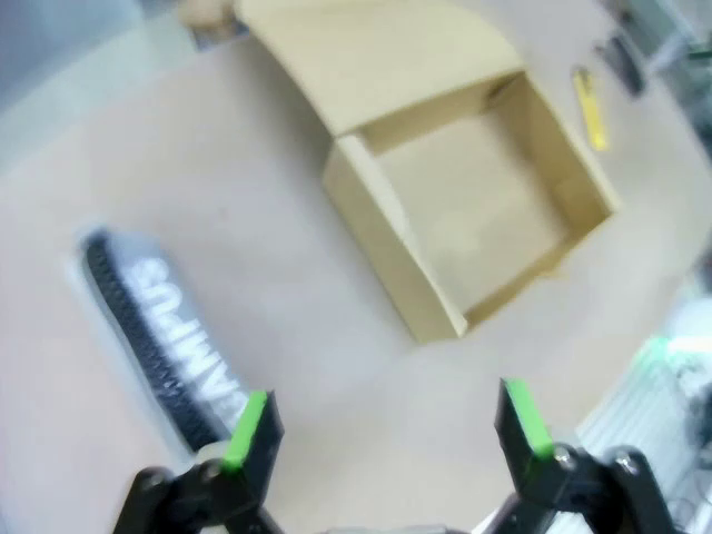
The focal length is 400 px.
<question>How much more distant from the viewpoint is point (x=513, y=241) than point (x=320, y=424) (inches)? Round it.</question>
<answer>3in</answer>
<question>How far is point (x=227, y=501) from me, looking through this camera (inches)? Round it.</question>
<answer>3in</answer>
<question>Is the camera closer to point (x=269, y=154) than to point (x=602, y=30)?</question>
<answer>yes</answer>
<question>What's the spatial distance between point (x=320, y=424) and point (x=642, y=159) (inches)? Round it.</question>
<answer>25in</answer>
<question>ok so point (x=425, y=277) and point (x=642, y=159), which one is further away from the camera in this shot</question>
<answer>point (x=642, y=159)</answer>
